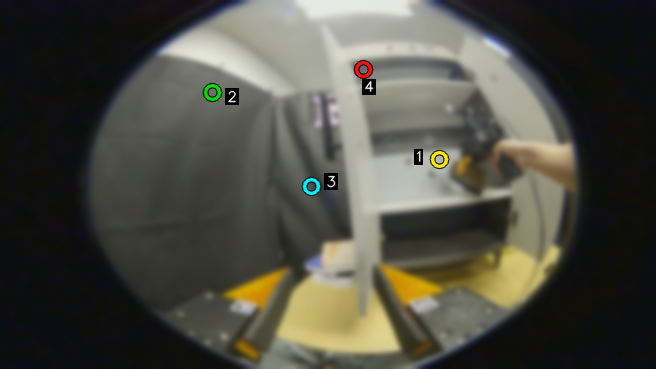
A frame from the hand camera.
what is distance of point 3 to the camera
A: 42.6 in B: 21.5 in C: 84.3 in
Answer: A: 42.6 in
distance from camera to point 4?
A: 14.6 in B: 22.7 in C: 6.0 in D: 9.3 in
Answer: B: 22.7 in
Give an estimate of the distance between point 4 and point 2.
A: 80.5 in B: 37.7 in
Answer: B: 37.7 in
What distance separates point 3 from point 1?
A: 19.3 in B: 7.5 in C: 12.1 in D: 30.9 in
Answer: D: 30.9 in
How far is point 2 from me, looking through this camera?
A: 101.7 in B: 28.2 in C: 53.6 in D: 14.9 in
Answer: B: 28.2 in
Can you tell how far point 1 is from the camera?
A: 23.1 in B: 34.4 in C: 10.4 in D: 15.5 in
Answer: A: 23.1 in
